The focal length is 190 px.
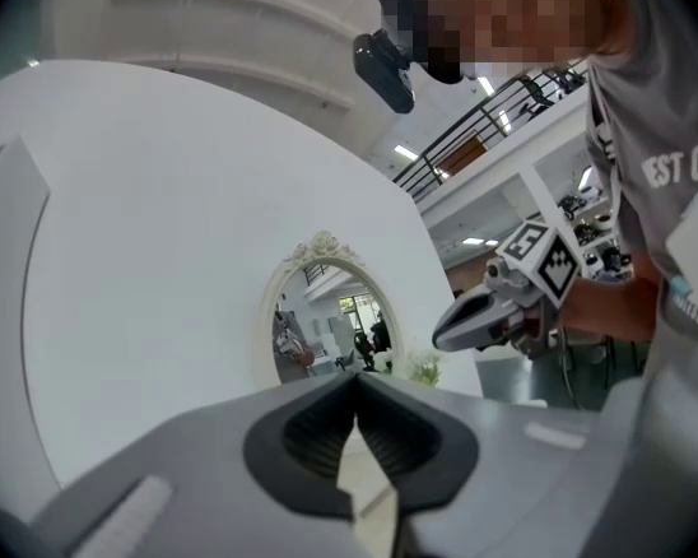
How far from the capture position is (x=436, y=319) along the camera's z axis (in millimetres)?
935

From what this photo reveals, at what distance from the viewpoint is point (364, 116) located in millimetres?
3731

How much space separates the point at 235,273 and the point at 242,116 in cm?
81.5

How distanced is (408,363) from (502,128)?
134.58 inches

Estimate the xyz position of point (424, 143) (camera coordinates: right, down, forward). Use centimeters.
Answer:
(208.1, -373.1, 444.3)

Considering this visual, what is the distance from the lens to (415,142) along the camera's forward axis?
440.1cm

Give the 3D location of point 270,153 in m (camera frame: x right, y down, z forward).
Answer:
(-0.329, -0.529, 0.692)

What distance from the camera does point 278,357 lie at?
0.469 meters

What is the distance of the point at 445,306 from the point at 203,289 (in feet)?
3.715

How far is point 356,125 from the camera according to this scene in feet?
12.979

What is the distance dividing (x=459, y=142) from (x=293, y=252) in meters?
3.699

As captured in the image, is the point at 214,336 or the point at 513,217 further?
the point at 513,217

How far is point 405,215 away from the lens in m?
1.145

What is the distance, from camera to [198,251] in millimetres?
442

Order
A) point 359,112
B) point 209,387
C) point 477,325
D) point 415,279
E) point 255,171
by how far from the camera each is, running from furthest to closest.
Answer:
point 359,112
point 415,279
point 255,171
point 209,387
point 477,325

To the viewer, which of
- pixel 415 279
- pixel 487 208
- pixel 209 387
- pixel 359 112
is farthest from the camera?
pixel 359 112

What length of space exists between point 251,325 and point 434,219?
11.056 ft

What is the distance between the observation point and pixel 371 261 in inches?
30.56

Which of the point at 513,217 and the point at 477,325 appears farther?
the point at 513,217

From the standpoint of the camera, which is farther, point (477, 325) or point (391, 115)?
point (391, 115)

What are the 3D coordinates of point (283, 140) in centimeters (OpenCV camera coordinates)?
(-30.9, -65.5, 76.8)

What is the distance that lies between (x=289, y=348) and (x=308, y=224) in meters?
0.421

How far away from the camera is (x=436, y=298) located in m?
1.012
